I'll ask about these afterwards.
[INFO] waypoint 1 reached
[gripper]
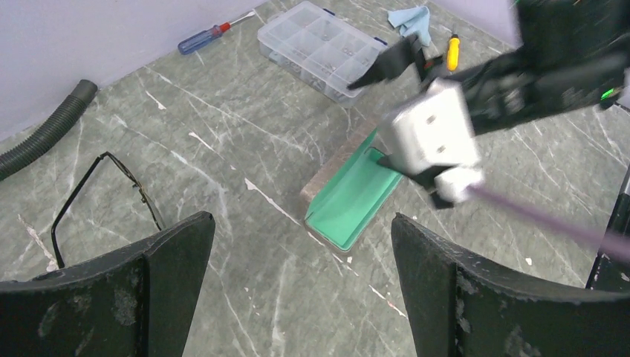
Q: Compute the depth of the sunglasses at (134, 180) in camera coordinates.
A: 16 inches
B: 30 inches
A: A
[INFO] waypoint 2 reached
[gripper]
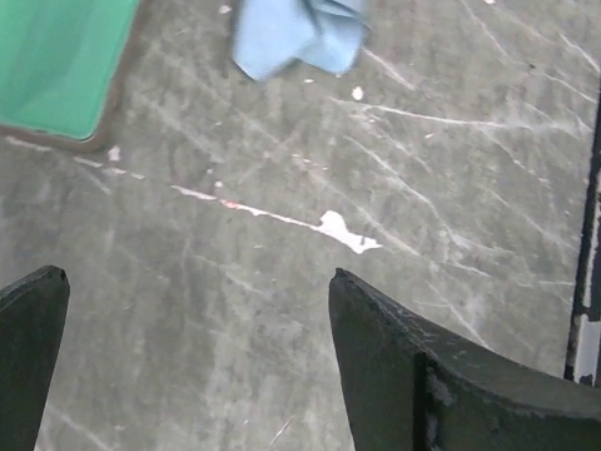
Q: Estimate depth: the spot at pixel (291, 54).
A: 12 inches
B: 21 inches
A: A
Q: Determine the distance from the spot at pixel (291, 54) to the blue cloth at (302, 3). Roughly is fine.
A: 1 inch
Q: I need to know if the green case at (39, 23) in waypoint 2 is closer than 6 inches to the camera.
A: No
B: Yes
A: A
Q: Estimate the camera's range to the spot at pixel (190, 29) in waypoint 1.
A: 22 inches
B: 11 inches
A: A
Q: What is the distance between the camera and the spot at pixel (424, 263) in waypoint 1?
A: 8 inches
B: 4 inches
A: B
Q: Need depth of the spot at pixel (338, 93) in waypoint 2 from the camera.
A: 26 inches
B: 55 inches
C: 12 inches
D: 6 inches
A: C
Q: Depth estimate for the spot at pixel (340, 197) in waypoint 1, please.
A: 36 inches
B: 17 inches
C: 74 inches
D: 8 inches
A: B
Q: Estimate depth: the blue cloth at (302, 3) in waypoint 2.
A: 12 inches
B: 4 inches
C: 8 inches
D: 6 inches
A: A
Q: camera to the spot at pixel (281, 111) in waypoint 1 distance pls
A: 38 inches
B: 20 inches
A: B
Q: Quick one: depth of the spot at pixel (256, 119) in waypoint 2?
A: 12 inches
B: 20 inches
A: A
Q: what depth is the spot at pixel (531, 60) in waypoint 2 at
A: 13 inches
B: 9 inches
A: A
